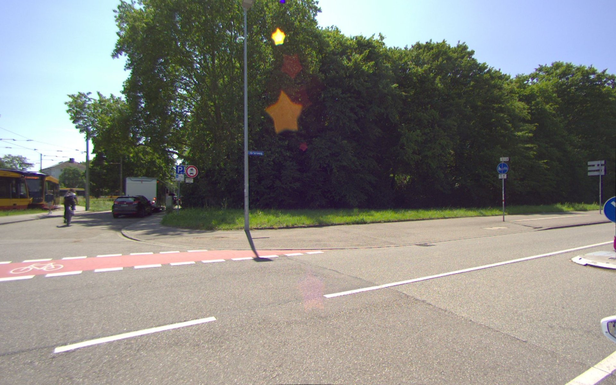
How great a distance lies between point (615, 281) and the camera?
5510mm

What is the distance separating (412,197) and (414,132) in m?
8.19

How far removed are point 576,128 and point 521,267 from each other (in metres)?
49.0

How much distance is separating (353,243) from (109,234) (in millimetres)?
8742

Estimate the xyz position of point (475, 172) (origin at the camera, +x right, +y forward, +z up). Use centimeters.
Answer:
(1544, 2953, 202)

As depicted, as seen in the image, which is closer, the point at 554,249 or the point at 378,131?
the point at 554,249

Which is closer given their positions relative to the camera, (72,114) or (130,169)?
(72,114)

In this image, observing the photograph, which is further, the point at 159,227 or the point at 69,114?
the point at 69,114

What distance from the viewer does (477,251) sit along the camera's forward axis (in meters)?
8.44

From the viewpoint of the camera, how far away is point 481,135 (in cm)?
3448

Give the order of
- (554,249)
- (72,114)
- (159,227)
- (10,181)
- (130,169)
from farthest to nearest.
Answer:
(130,169), (72,114), (10,181), (159,227), (554,249)

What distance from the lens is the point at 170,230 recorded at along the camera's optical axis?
12.1 meters

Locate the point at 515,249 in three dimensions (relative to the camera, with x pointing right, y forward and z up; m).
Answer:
(5.62, 8.66, -1.45)

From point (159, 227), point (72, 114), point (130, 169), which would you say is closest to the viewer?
point (159, 227)

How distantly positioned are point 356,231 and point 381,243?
2.08 metres

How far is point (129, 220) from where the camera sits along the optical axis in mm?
17099

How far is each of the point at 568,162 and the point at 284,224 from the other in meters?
42.3

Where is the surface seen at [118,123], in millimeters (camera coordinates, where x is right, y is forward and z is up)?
(-14920, 24565, 5369)

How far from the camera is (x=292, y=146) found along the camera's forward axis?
2613 centimetres

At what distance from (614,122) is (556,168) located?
11.2 metres

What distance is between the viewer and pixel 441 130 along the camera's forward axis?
26.5m

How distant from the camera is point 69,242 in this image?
932cm

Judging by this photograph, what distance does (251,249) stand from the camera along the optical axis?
8.97 metres
